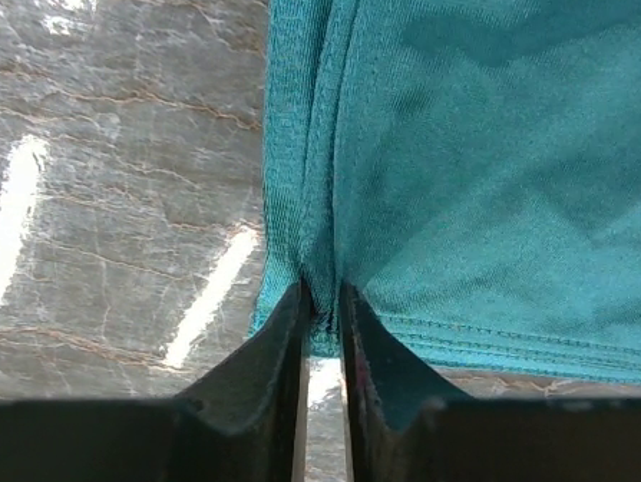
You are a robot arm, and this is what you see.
- viewer distance to pixel (5,15) (centimetres): 11.1
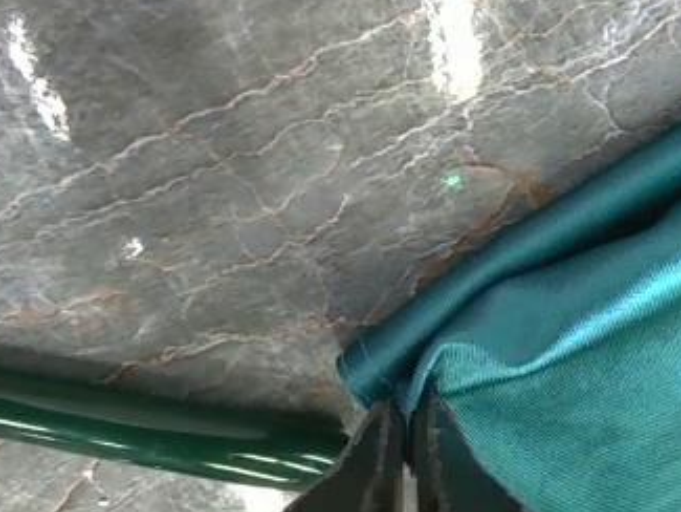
- viewer distance to pixel (22,229) (centimetres): 13.2
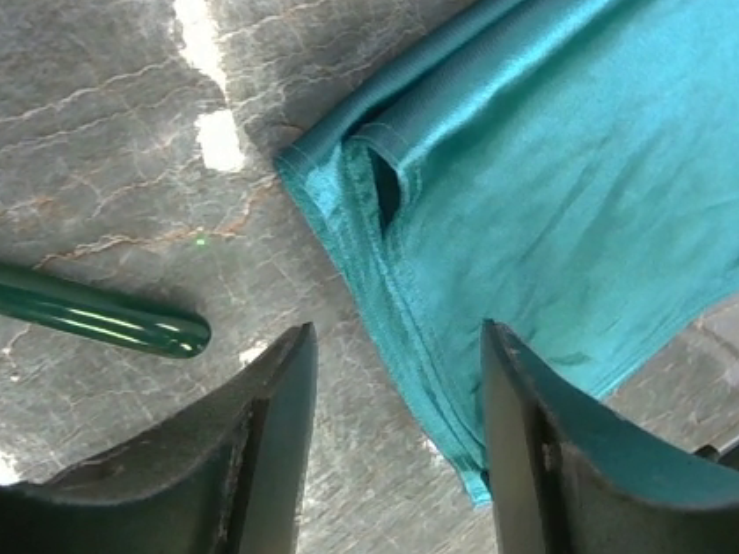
- viewer distance to pixel (226,259) (centimetres): 20.9
